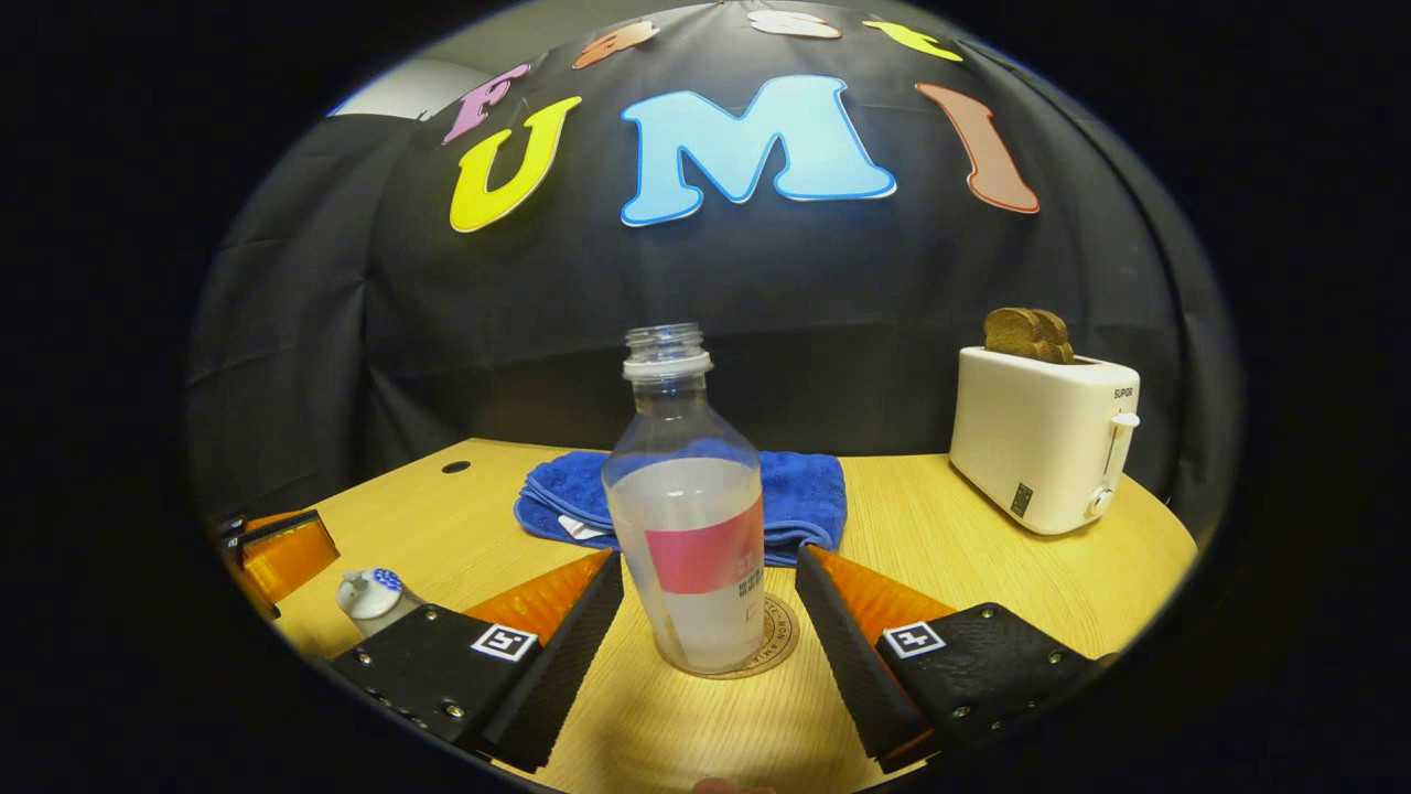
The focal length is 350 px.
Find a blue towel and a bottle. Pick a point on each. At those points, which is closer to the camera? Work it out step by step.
Blue towel: at (800, 478), depth ≈ 26.1 cm
Bottle: at (684, 489), depth ≈ 9.2 cm
Compare the depths: 9.2 < 26.1
Closer to the camera: bottle
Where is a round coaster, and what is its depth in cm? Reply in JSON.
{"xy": [781, 624], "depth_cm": 14.7}
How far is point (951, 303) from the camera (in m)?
0.283
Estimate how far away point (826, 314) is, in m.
0.326
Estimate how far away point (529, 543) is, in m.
0.242
